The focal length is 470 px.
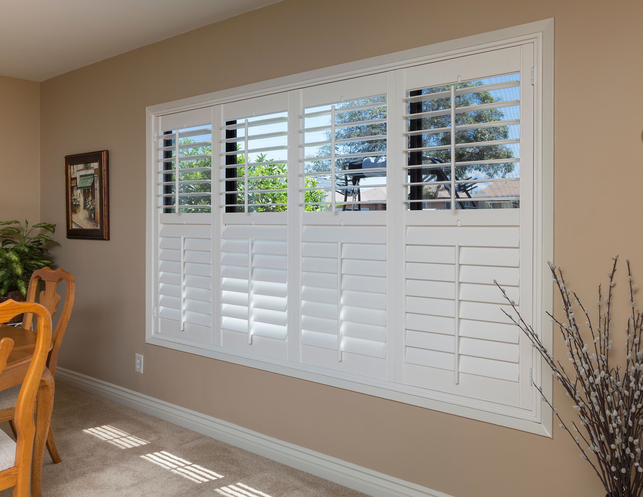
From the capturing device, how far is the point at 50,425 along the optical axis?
254 centimetres

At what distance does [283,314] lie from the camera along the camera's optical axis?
2.67 metres

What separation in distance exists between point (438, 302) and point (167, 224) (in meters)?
2.02

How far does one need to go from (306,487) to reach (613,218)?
1.89 m

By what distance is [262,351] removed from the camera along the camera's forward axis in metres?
2.77

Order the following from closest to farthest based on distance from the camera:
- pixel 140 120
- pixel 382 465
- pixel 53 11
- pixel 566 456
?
pixel 566 456 < pixel 382 465 < pixel 53 11 < pixel 140 120

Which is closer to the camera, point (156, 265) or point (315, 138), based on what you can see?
point (315, 138)

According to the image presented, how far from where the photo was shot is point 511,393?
6.38ft

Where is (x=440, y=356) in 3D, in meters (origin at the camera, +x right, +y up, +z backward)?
(0.54, -0.49, -2.13)

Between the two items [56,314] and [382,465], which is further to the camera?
[56,314]

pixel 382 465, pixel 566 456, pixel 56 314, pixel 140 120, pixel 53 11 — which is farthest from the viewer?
pixel 56 314

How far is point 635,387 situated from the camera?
1.58 meters

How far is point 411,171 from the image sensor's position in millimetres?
2258

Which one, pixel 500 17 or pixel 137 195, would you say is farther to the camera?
pixel 137 195

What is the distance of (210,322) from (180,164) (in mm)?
1095

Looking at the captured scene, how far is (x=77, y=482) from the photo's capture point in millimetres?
2438

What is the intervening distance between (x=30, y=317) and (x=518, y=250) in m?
2.77

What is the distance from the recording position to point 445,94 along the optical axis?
6.93 feet

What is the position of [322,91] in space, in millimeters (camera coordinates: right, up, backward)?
(7, 837, -2488)

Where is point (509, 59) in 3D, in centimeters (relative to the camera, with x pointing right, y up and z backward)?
(78, 78, -194)

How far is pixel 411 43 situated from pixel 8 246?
153 inches

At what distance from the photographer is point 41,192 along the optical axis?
432 centimetres

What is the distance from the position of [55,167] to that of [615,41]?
425 cm
